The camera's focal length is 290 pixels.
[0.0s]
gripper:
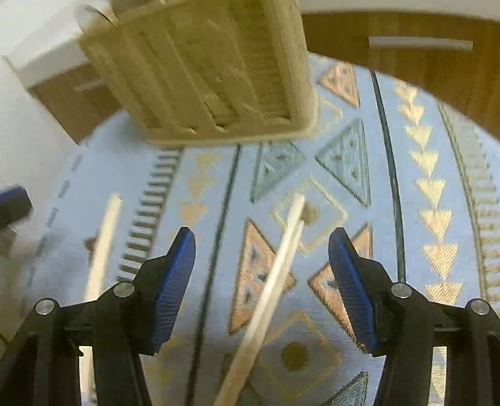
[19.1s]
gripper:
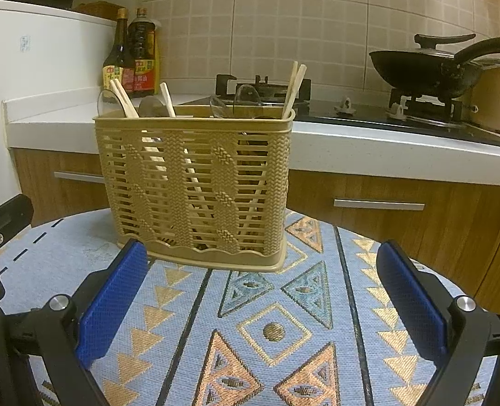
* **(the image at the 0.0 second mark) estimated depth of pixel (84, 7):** 0.498m
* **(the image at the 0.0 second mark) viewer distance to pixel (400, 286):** 0.078m
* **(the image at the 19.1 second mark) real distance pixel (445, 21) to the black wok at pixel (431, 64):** 0.507m
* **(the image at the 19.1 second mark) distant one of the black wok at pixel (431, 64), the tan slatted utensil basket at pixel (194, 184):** the black wok
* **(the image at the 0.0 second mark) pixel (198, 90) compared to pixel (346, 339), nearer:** pixel (346, 339)
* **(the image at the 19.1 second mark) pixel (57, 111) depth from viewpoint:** 0.526m
